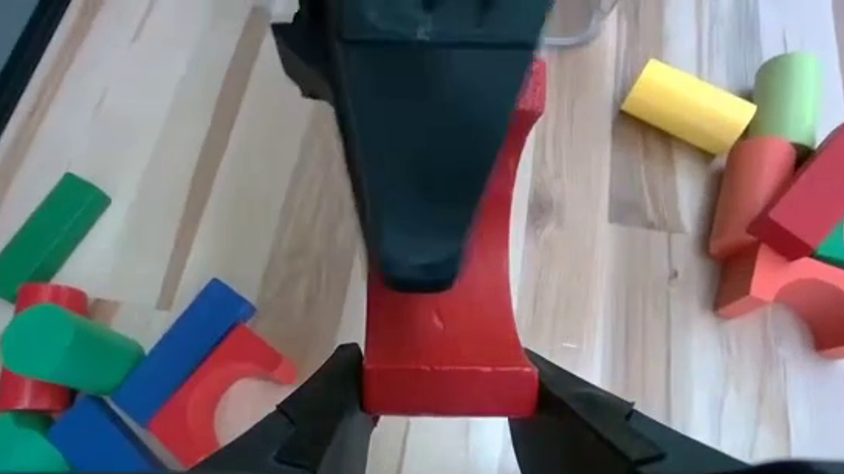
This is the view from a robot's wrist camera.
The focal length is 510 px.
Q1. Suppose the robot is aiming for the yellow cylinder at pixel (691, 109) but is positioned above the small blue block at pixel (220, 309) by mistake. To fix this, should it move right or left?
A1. right

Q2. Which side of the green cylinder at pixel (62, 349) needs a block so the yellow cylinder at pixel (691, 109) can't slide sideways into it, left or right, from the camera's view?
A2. right

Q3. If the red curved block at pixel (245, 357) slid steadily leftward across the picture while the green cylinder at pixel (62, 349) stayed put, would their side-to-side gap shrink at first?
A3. yes

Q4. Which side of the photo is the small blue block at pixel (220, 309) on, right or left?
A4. left

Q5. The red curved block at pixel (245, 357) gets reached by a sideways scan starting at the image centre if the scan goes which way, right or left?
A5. left

